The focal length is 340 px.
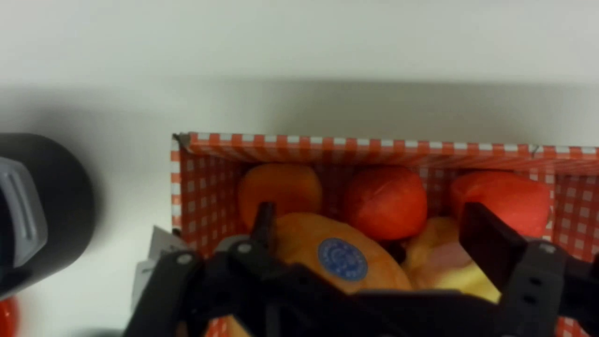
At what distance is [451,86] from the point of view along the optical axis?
0.241 metres

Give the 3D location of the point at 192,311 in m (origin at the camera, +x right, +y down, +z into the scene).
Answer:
(-0.032, 0.042, 0.101)

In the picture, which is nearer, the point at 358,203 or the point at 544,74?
the point at 358,203

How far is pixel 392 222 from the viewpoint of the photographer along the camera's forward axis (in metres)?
0.205

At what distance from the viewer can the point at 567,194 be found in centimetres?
23.2

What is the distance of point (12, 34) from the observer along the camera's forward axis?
0.854ft

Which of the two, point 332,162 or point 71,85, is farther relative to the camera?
point 71,85

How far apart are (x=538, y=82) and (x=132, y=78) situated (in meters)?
0.290

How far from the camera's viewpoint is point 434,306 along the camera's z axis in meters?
0.091

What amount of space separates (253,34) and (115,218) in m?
0.179

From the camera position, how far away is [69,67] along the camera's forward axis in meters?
0.260

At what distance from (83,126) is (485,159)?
0.276 m

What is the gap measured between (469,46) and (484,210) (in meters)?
0.144

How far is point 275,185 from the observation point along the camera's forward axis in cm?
20.7

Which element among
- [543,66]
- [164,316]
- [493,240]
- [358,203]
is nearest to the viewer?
[164,316]

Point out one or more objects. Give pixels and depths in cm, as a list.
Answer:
- rounded orange-yellow pineapple plush toy (338, 255): 14.8 cm

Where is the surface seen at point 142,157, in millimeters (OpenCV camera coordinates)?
(-123, -10, 265)

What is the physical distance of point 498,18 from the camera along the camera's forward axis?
0.766 feet
